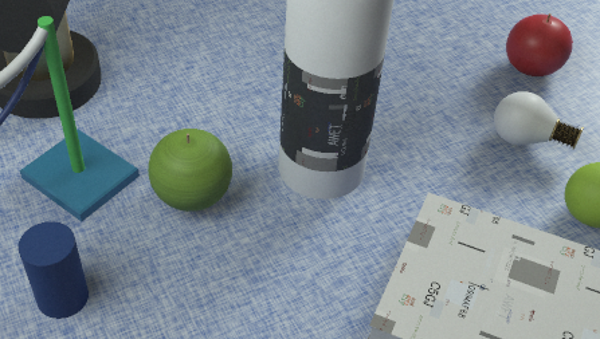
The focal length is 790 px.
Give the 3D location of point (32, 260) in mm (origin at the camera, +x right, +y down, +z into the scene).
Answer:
(-214, 73, 620)

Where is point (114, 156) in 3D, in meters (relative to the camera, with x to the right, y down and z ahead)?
(-0.187, -0.014, 0.791)

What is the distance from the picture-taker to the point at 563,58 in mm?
894

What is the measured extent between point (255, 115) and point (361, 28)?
249mm

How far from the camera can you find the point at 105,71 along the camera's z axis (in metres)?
0.901

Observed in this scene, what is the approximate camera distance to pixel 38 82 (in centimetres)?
83.1

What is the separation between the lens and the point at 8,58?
821mm

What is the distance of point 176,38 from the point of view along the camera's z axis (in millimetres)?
949

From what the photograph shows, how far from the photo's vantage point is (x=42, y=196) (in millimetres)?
769

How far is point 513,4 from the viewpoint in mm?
1025

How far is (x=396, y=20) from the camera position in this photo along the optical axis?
0.992m

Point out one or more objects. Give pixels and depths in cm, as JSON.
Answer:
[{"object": "bulb", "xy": [532, 122], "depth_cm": 81.3}, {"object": "cylinder", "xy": [54, 269], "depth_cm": 62.5}, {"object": "bottle", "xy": [334, 42], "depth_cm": 64.6}, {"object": "book", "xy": [541, 326], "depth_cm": 66.2}]
